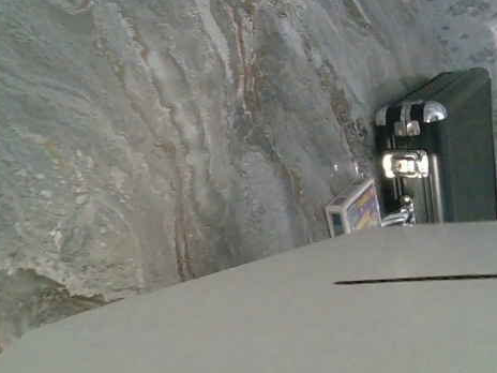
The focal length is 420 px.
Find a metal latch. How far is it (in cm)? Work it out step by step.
Position in the image: (400, 164)
Edge pixels: (382, 164), (428, 164)
Size in the image = 428 - 382 = 46 px
Actual size ≈ 4.1 cm
Depth = focal length * actual size / size in the image = 420 * 4.1 / 46 = 37.4 cm
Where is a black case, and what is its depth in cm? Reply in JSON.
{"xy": [435, 133], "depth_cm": 36.7}
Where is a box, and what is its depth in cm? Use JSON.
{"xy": [352, 210], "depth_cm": 34.4}
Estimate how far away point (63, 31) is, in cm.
18.0
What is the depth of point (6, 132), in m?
0.164
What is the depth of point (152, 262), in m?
0.218
